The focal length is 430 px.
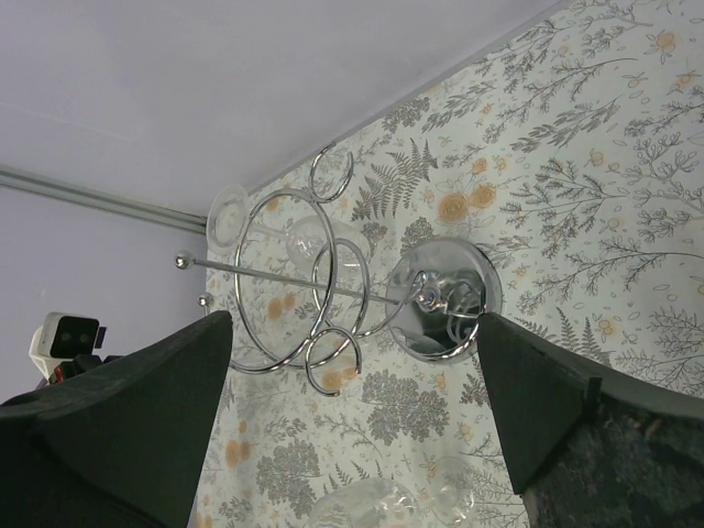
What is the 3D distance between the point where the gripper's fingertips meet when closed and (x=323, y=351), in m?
0.493

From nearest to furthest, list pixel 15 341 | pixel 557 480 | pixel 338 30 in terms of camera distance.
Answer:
1. pixel 557 480
2. pixel 338 30
3. pixel 15 341

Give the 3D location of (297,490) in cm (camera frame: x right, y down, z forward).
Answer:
(-8.4, 31.9, 61.8)

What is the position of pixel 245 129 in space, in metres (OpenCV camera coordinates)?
(-0.173, -0.219, 0.673)

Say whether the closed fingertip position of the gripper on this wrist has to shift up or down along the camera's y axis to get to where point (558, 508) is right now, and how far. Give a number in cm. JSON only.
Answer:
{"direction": "down", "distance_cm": 3.3}

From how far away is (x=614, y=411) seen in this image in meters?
0.071

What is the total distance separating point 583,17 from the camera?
1.465 feet

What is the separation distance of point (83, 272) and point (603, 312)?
33.57 inches

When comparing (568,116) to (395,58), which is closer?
(568,116)

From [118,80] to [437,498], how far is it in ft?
2.104

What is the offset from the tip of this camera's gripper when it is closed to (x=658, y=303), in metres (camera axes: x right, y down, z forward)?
(0.256, 0.010, 0.210)

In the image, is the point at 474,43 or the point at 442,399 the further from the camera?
the point at 474,43

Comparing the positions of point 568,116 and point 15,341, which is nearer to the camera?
point 568,116

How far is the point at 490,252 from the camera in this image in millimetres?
475

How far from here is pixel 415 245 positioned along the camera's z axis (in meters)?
0.527

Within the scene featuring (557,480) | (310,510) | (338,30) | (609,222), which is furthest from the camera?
(310,510)

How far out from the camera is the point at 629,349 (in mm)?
368

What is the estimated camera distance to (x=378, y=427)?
538mm

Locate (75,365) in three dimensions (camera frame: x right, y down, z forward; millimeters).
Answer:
(-254, 88, 385)

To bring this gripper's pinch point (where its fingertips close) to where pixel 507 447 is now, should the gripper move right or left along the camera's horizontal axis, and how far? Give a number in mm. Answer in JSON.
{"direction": "right", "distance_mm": 44}

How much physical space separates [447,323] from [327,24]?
1.211 feet

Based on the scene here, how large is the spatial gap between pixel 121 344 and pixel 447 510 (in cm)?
67.5

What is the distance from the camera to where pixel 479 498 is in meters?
0.435

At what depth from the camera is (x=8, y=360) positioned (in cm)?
69.8

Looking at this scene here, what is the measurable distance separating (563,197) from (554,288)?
0.093m

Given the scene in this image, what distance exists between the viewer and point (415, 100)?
23.27 inches

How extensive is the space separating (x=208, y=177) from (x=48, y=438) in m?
0.808
